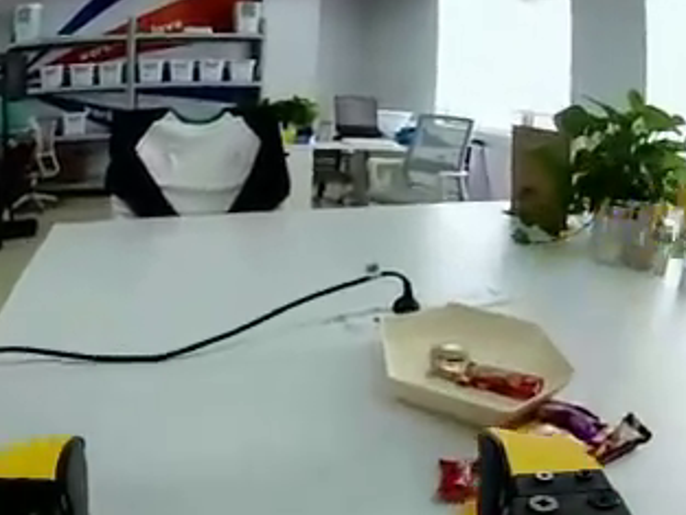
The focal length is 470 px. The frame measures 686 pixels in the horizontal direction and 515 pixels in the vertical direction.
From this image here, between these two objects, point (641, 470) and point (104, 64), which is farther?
point (104, 64)

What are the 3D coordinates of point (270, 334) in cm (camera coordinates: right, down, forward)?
(-8.3, 9.0, 52.8)

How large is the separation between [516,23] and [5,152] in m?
4.260

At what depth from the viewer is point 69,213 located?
3.619m

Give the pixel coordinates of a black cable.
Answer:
[145,358]

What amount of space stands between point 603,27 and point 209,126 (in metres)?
2.544

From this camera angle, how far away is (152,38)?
13.654 feet

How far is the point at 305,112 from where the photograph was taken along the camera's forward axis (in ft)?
10.243

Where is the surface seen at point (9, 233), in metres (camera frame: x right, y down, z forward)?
(-2.565, -0.162, 2.896)

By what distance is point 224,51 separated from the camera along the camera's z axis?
14.828 feet

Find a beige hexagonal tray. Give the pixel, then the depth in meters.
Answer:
[437, 336], 0.527 meters

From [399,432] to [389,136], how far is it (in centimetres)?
327.2

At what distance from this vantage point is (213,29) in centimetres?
448.6

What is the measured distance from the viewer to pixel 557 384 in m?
0.398

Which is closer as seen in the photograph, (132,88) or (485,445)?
(485,445)

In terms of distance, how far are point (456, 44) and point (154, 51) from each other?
3091 mm

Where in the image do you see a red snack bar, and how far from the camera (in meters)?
(507,380), 0.426 meters

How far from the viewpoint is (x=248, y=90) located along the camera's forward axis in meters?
4.621

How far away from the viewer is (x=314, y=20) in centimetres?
469.5

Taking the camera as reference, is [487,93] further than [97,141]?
No
